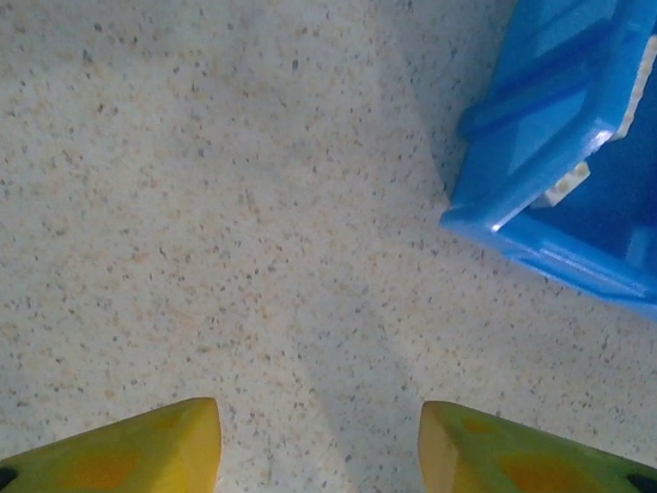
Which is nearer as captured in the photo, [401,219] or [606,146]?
[401,219]

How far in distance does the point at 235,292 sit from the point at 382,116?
0.414ft

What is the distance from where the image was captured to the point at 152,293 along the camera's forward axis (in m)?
0.230

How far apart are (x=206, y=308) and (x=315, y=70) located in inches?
5.50

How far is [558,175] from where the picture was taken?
0.184 m

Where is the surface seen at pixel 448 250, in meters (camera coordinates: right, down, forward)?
(0.069, 0.003, 0.272)

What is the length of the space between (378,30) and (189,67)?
4.20 inches

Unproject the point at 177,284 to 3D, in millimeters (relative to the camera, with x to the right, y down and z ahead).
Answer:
(-76, 19, 233)

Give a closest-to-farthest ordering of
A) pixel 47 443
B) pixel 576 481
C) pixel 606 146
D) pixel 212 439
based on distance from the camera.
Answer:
pixel 576 481
pixel 212 439
pixel 47 443
pixel 606 146

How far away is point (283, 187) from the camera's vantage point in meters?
0.248

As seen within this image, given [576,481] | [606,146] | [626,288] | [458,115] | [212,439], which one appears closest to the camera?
[576,481]

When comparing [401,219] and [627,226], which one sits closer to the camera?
[401,219]

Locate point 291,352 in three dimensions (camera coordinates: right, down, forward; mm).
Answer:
(-20, 57, 248)

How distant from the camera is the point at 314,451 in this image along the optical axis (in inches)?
9.84

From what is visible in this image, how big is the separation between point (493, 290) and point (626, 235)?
0.325 ft

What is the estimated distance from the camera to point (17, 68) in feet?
0.707

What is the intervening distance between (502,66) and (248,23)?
14.3 centimetres

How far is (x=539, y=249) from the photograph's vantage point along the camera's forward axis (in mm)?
223

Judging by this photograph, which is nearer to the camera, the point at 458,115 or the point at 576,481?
the point at 576,481

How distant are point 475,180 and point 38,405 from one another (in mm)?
247

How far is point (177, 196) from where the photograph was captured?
9.20 inches

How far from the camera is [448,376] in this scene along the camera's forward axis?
0.889ft

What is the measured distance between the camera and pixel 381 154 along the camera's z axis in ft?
0.860
